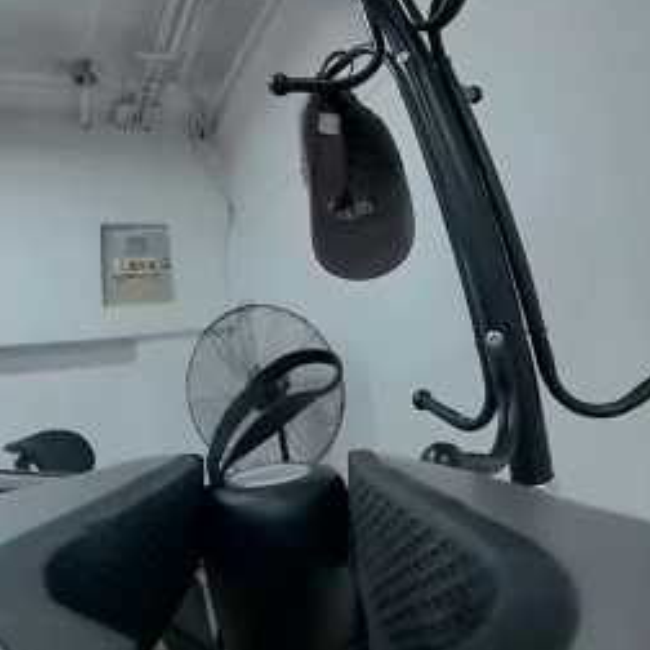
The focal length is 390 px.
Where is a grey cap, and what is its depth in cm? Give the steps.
Pixel: (357, 194)
Edge pixels: (307, 191), (407, 178)
Size in pixels = sqrt((407 - 307)^2 + (191 - 178)^2) = 101 px
True size: about 13.6 cm
Distance from the camera = focal length * true size / size in pixels = 390 * 13.6 / 101 = 52.5 cm
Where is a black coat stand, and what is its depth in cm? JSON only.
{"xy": [460, 194], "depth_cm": 28.4}
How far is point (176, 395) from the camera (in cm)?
244.8
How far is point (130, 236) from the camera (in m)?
2.672
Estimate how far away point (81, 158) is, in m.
2.682
